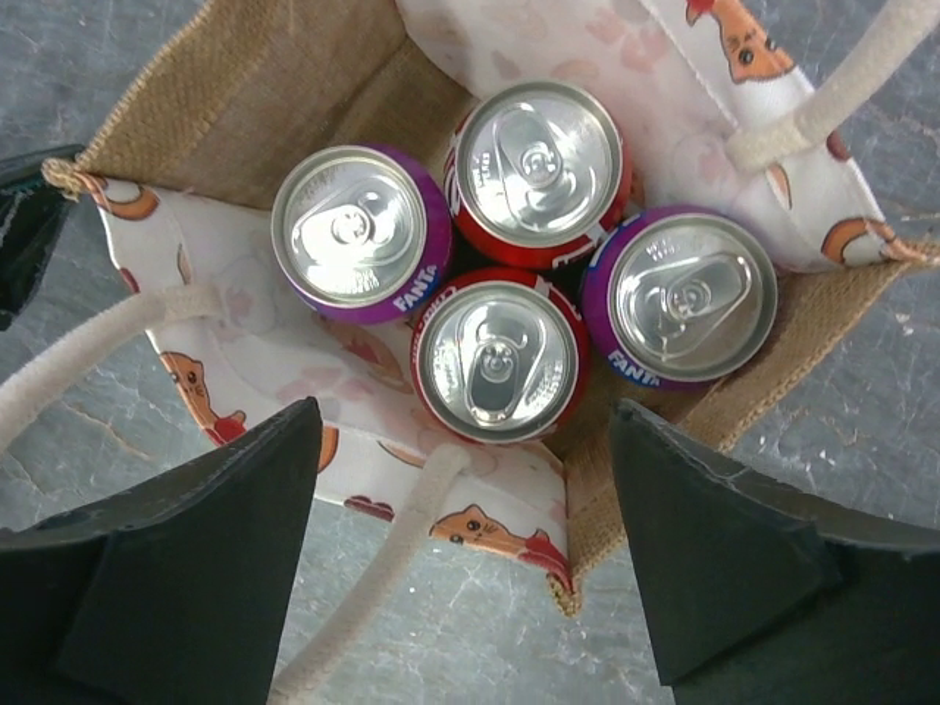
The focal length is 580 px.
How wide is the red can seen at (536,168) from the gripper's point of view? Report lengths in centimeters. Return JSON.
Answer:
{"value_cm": 6.0}
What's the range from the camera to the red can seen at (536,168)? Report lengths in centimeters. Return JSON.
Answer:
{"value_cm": 18.5}
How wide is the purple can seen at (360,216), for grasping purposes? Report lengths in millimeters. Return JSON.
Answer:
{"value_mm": 61}
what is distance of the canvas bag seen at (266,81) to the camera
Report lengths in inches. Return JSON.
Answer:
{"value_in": 7.6}
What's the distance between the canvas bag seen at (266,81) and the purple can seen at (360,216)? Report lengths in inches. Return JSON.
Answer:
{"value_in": 2.2}
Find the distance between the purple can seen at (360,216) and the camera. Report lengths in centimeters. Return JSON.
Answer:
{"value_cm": 19.2}
